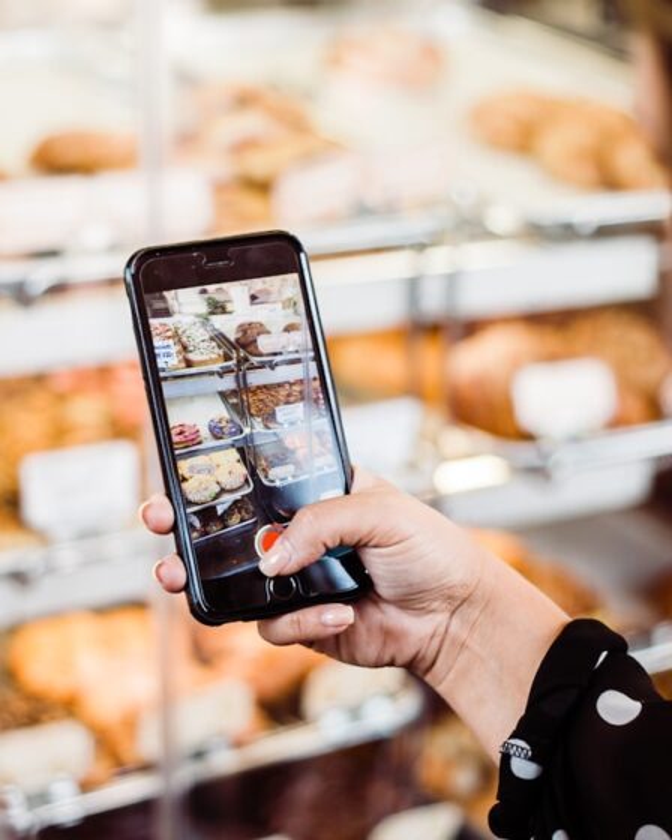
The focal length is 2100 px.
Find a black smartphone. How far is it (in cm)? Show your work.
Position in the image: (242, 416)
Edge pixels: (215, 242), (272, 614)
Size in pixels = √((272 − 215)² + (614 − 242)²) = 376 px
True size ≈ 13.4 cm
Distance = focal length × true size ÷ size in pixels = 2100 × 13.4 ÷ 376 = 74.8 cm
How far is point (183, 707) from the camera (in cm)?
112.1
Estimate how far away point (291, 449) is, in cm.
75.4
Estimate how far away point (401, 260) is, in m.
1.10
